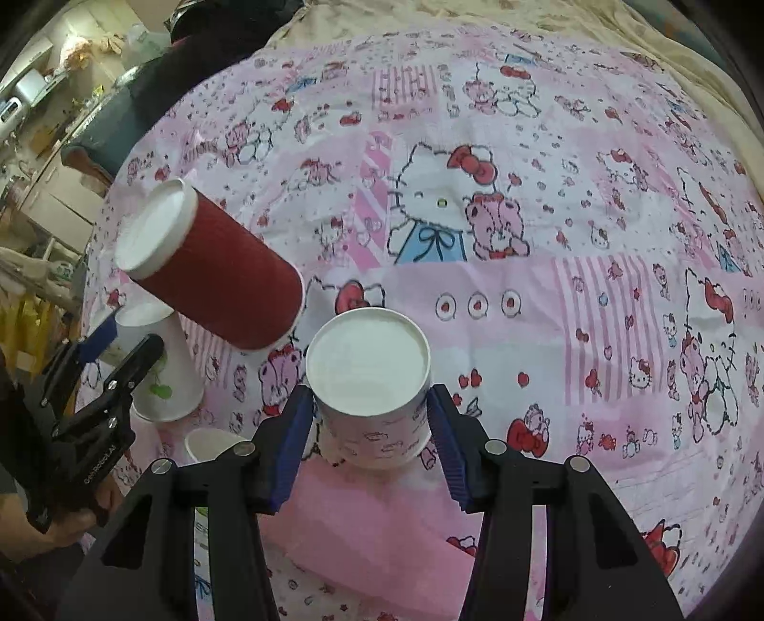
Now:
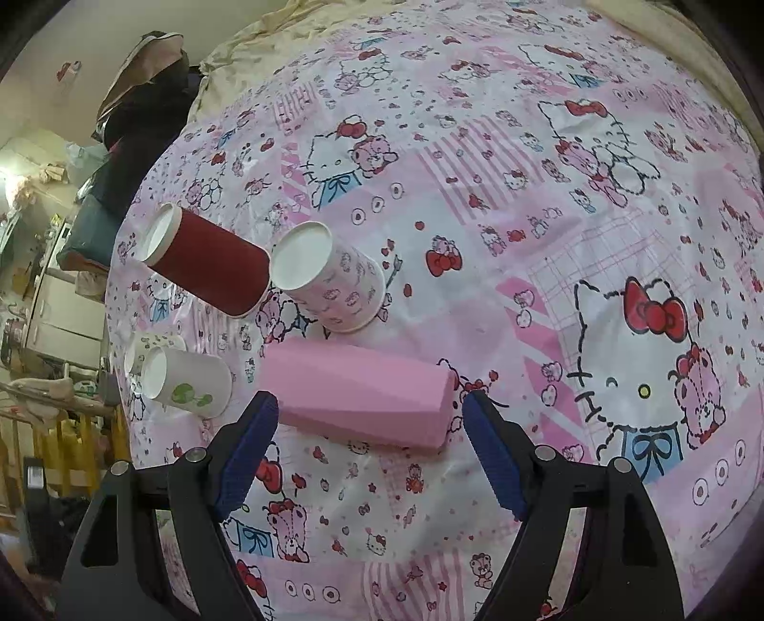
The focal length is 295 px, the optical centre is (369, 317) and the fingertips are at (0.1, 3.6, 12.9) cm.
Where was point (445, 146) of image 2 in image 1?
[589, 276]
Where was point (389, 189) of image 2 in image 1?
[501, 294]
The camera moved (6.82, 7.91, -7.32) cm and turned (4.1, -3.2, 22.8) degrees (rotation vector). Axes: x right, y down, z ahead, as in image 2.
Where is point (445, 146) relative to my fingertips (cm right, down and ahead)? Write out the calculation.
In image 1: (589, 276)
Lens distortion: too large to triangulate
Estimated depth ≈ 22.5 cm
Right of the camera ≈ 6.8 cm
Down from the camera ≈ -15.2 cm
From the fingertips = (right, down, depth) - fingertips = (6.8, -15.2, 22.5) - (0.1, 3.6, 12.9) = (6.7, -18.8, 9.6) cm
Between the fingers? no
